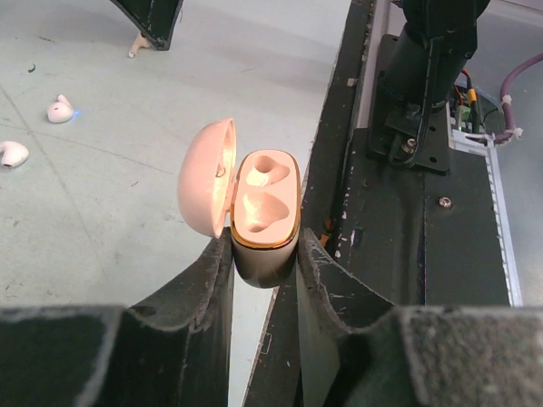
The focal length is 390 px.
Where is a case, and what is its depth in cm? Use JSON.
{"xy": [255, 193], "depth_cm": 12.9}
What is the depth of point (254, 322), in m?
0.227
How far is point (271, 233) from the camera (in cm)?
12.1
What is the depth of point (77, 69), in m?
0.343
